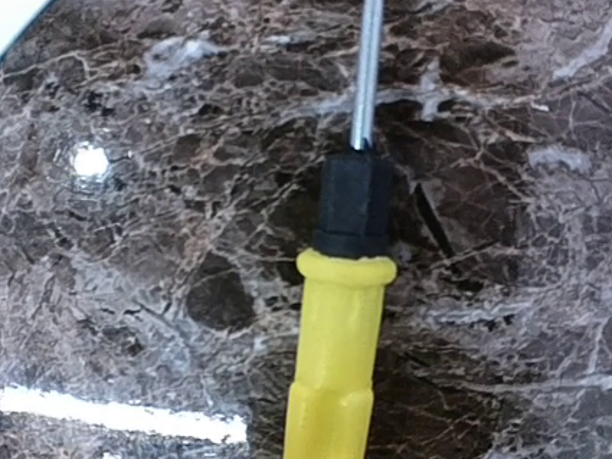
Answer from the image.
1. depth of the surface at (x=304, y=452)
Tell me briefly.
I'd estimate 3.6 inches.
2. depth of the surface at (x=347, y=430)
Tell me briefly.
I'd estimate 3.5 inches.
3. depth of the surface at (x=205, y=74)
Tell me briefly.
I'd estimate 4.1 inches.
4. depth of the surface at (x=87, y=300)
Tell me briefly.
I'd estimate 4.4 inches.
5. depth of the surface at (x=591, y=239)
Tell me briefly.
I'd estimate 3.8 inches.
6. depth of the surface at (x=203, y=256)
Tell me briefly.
I'd estimate 4.2 inches.
